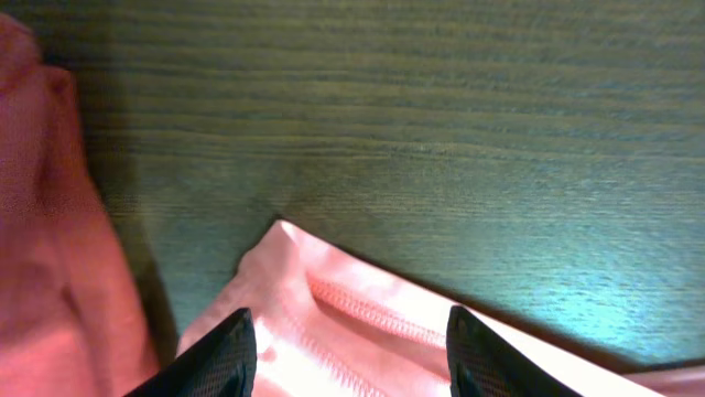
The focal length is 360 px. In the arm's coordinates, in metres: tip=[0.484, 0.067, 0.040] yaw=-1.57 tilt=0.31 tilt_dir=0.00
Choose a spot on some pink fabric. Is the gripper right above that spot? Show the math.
Pink fabric: at (77, 352)
Spot straight below the gripper: (351, 268)
Gap right in the picture: about -0.095 m
Gap up in the picture: about -0.024 m
Picture right, in the arm's axes = (cos(yaw), sin(yaw)) = (cos(-1.57), sin(-1.57)) = (0.001, -1.000)
Picture up, in the arm's axes = (-sin(yaw), cos(yaw)) = (1.000, 0.001)
Move = gap right * picture right + gap up * picture up = -0.095 * (0.001, -1.000) + (-0.024) * (1.000, 0.001) = (-0.024, 0.095) m
New position = tip + move = (0.484, 0.067) + (-0.024, 0.095) = (0.460, 0.162) m
Distance to move = sqrt((-0.024)^2 + 0.095^2) = 0.098 m
Lined up (within 0.02 m)? 0.098 >= 0.02, so no
